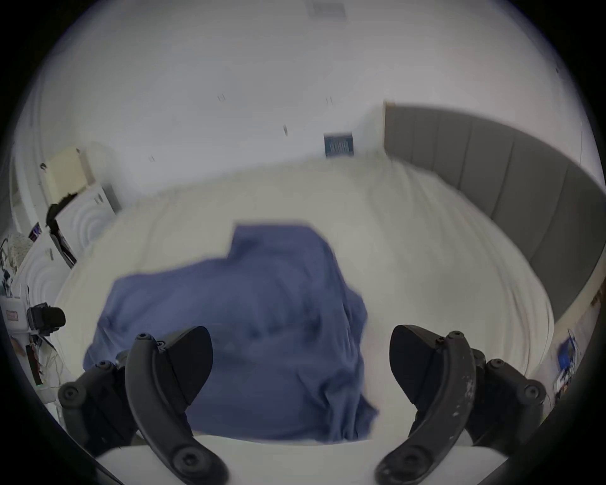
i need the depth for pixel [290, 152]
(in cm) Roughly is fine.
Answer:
100
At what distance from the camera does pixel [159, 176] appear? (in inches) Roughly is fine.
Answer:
38
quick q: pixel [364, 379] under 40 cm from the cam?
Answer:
Yes
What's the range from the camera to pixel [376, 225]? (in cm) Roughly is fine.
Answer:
39
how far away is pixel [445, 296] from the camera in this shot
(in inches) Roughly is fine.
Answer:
9
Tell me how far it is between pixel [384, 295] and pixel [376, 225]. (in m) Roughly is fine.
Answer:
0.18
